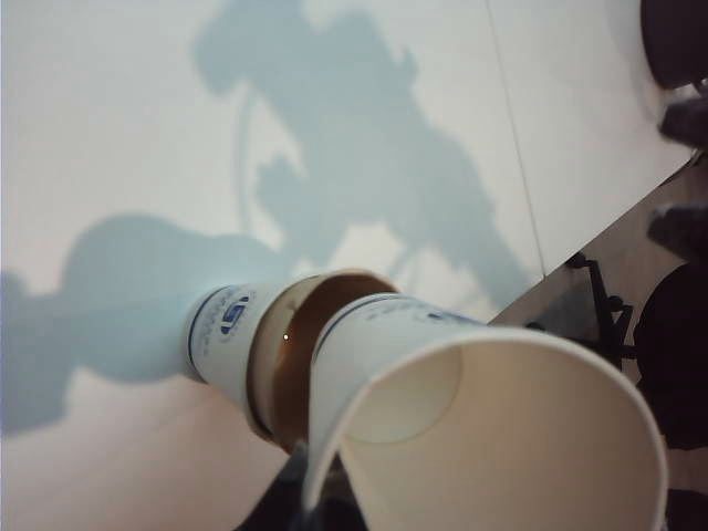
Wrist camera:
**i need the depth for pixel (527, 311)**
176.5 centimeters

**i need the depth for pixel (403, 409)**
15.5 centimeters

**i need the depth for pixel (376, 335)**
11.6 centimeters

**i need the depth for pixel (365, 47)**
32.6 centimeters

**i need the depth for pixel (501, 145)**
42.6 centimeters

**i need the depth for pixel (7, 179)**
20.4 centimeters

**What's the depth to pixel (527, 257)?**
45.6 centimeters

